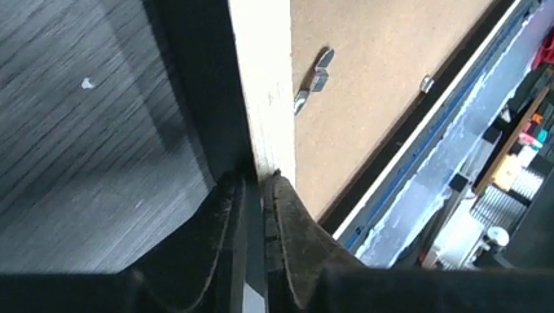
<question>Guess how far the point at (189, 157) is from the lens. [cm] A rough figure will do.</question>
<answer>The point at (189, 157) sits about 15 cm away.</answer>
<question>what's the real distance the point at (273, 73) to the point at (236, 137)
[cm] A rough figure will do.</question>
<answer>Looks like 2 cm.</answer>
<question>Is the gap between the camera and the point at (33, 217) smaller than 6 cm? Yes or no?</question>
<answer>no</answer>
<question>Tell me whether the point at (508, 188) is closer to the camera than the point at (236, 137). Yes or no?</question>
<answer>no</answer>
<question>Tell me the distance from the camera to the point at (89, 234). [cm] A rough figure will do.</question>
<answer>About 13 cm from the camera.</answer>
